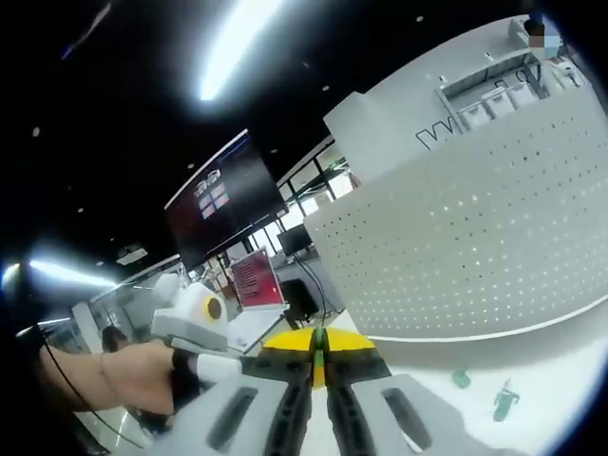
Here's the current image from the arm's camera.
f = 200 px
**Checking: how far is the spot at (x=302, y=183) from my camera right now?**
15.4 ft.

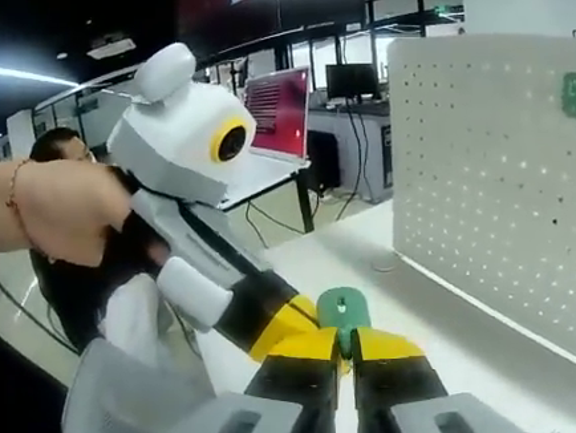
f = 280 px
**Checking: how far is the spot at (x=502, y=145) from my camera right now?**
0.8 ft.

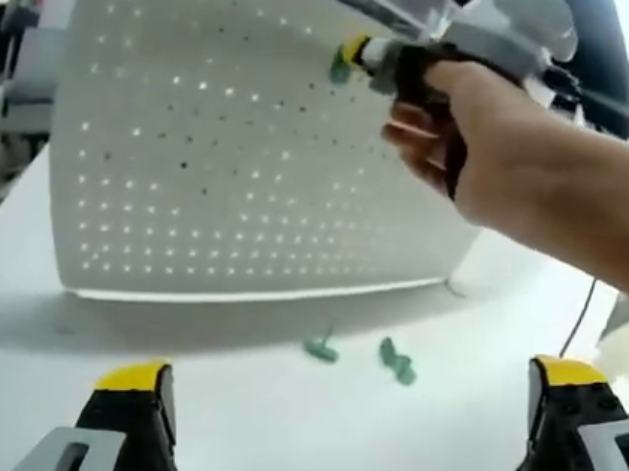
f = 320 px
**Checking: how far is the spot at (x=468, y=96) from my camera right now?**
0.4 ft.

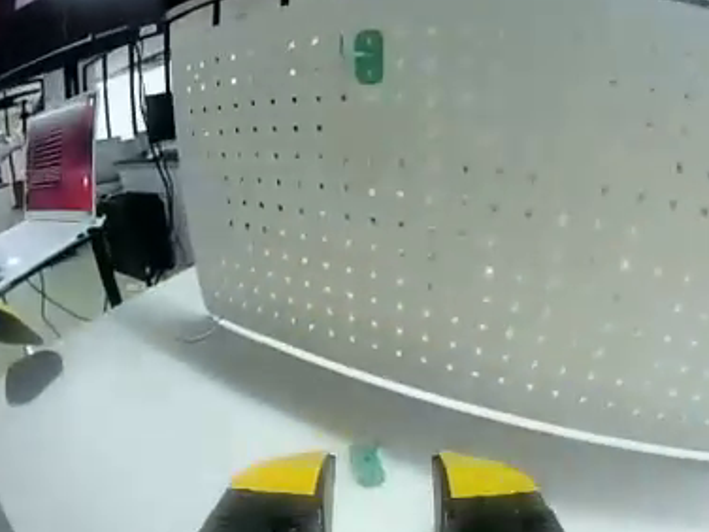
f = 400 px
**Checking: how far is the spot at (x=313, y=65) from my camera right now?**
1.0 ft.

